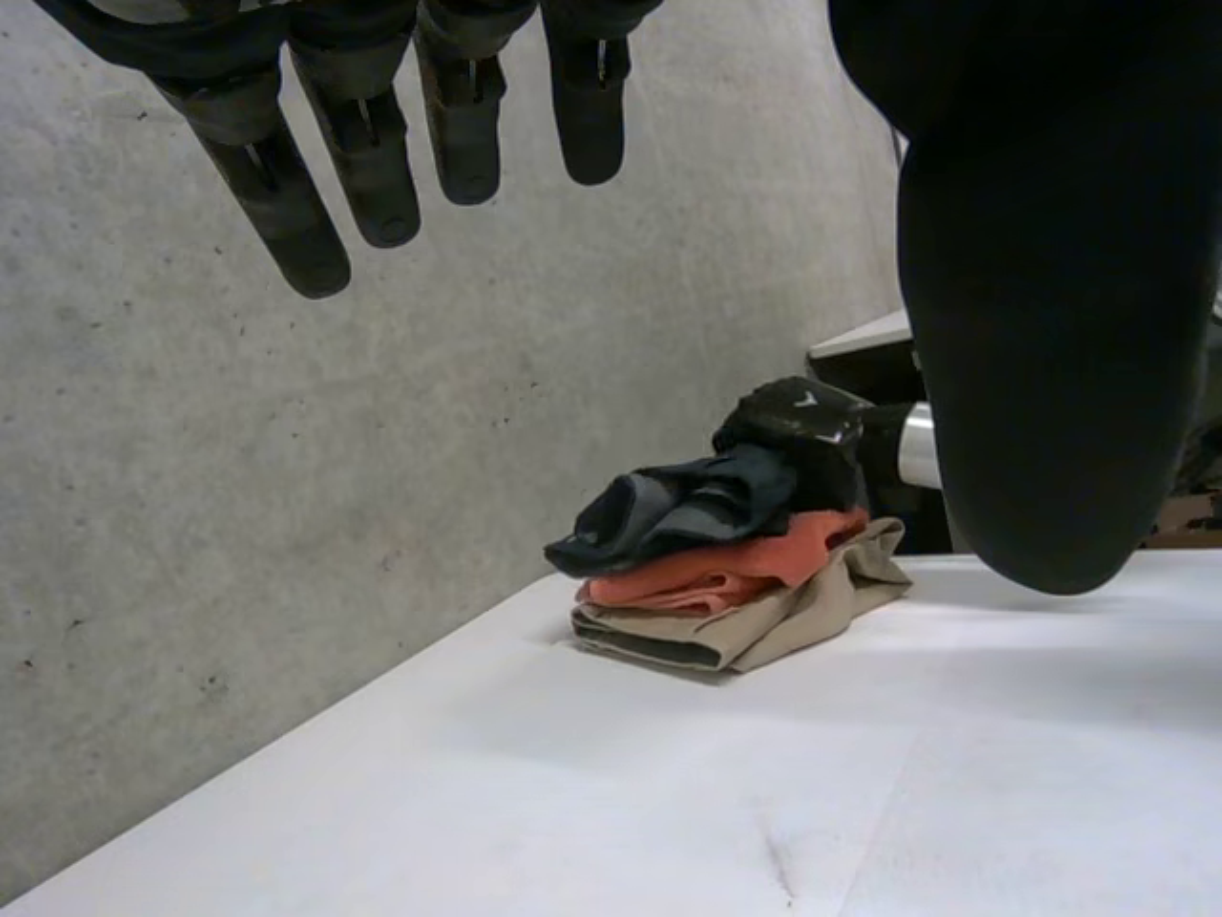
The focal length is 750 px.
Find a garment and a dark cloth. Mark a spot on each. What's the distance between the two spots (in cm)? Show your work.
Garment: pixel (860, 581), depth ≈ 63.4 cm
Dark cloth: pixel (728, 497), depth ≈ 57.1 cm
Gap in the image plane ≈ 14.2 cm
Depth gap = 63.4 − 57.1 = 6.3 cm
Total distance = √(gap in the image plane² + depth gap²) = √(14.2² + 6.3²) = 15.5 cm
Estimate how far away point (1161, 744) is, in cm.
37.6
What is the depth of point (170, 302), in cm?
65.1
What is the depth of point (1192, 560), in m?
0.561
